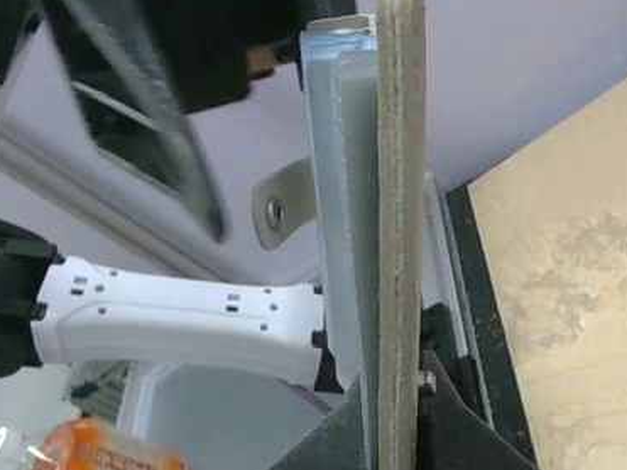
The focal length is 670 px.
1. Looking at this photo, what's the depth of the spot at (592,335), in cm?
about 49.6 cm
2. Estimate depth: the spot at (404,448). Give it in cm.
about 7.7 cm
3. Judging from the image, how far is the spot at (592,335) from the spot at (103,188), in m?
about 0.552 m
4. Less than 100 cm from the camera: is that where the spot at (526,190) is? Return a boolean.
true
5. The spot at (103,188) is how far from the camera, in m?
about 0.786 m
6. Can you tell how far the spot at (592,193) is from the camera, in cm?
about 58.1 cm
